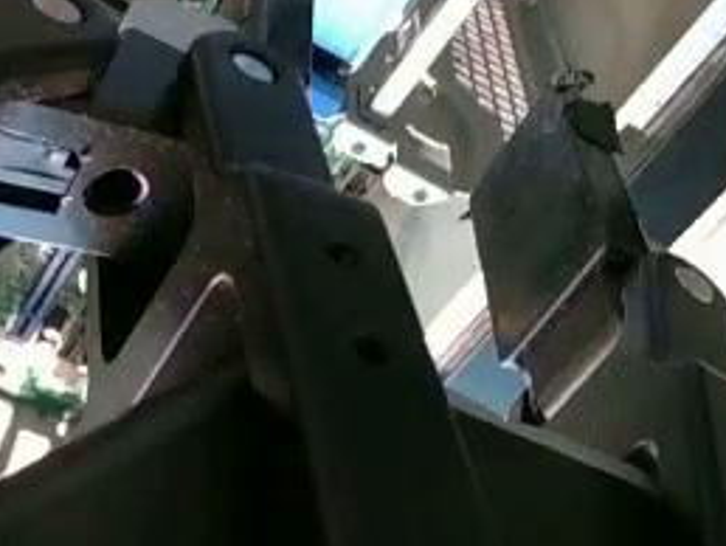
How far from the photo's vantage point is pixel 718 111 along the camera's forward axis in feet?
0.71

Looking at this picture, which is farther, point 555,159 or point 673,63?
point 673,63

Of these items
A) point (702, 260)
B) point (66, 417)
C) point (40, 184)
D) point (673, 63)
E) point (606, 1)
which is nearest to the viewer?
point (40, 184)

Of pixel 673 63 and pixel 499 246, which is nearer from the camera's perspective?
pixel 499 246

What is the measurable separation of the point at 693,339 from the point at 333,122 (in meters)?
0.14

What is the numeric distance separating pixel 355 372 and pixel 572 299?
0.06m

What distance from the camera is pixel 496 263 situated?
5.84 inches

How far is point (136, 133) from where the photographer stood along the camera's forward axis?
103 mm

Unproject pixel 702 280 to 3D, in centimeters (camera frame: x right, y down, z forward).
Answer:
(3.8, 0.1, 12.5)

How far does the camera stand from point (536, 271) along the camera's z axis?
0.14 meters

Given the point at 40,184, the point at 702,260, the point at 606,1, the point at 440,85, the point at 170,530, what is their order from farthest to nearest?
the point at 702,260
the point at 606,1
the point at 440,85
the point at 40,184
the point at 170,530

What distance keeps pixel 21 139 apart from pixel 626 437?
6.2 centimetres

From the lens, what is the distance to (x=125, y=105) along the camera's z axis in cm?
10.5

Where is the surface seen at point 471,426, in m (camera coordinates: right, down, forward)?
(0.009, 0.012, 0.090)

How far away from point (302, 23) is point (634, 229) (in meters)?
0.05

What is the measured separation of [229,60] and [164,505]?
5.4cm

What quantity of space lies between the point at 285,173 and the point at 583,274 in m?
0.05

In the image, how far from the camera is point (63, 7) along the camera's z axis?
0.10 m

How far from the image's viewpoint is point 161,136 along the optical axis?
10.6cm

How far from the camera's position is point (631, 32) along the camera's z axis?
29.0 centimetres

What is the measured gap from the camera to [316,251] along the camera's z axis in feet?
0.29

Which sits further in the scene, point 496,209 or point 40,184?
point 496,209

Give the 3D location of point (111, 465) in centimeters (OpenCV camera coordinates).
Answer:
(-1.6, 1.2, 7.1)
